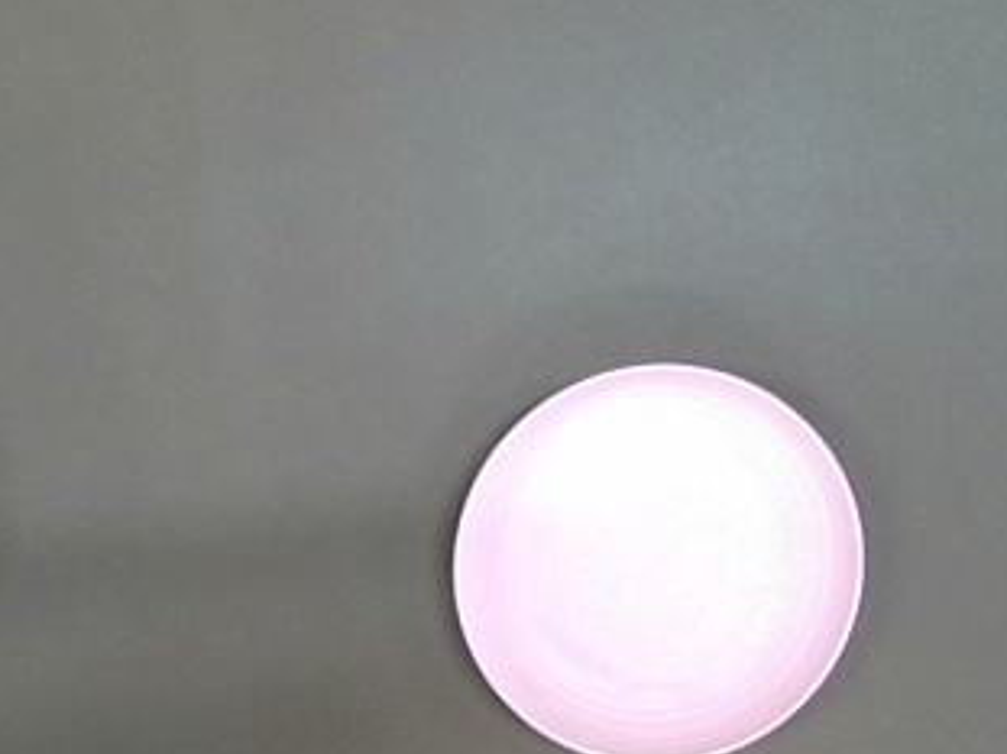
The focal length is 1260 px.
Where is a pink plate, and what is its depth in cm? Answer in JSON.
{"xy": [655, 564], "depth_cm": 61.7}
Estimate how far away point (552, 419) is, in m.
0.599
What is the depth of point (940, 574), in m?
0.623
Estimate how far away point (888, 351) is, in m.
0.604
